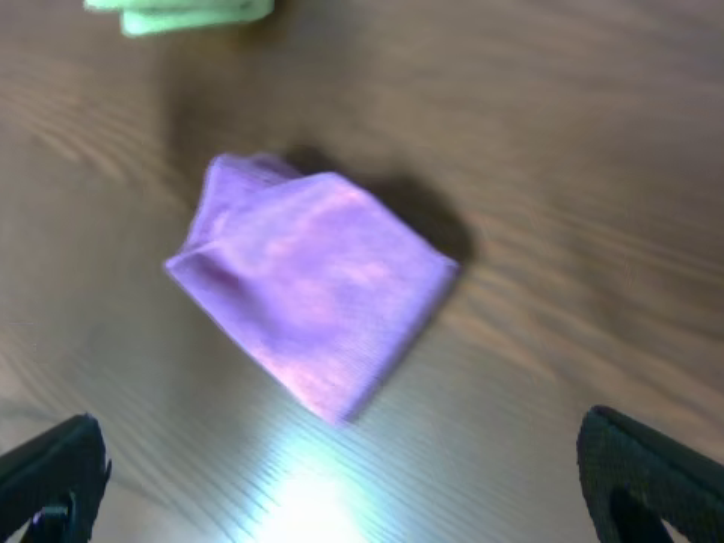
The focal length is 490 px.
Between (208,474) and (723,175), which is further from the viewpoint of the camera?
(208,474)

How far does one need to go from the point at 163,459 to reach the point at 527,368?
0.239 m

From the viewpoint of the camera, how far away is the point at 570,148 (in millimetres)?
295

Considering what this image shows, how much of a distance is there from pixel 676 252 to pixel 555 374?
0.090m

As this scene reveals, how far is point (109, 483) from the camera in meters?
0.326

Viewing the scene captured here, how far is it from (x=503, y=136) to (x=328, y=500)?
243 mm

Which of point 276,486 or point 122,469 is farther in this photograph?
point 122,469

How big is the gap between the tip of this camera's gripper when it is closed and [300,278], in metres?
0.184

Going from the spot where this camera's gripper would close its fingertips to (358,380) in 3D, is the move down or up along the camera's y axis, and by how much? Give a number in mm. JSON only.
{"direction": "down", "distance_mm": 26}

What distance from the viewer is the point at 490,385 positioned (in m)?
0.276

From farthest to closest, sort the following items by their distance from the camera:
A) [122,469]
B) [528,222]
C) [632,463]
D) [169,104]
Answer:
[169,104] > [122,469] > [528,222] > [632,463]

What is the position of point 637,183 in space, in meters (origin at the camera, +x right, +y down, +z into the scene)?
(0.153, -0.049, 0.281)

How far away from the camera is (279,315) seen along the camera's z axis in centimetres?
28.0

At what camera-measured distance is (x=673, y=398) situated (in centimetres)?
25.2

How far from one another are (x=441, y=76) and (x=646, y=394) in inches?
8.88

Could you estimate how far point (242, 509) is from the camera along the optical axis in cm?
29.7

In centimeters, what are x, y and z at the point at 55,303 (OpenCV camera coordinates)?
(-24.7, 2.6, 37.6)

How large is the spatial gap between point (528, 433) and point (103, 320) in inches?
11.97

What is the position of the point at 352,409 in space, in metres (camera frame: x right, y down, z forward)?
(-0.006, 0.079, 0.280)

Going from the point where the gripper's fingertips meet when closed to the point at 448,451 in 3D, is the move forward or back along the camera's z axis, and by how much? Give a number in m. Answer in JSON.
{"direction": "forward", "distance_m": 0.179}

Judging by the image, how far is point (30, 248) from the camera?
398 millimetres

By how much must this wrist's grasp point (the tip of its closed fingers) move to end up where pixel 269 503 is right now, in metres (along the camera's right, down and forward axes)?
(-0.050, 0.106, 0.199)

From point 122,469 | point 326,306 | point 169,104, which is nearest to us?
point 326,306

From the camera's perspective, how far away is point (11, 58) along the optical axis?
1.529ft

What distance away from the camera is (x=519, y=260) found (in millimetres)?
288

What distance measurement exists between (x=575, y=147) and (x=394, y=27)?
0.153 metres

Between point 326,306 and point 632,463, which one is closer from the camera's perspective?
point 632,463
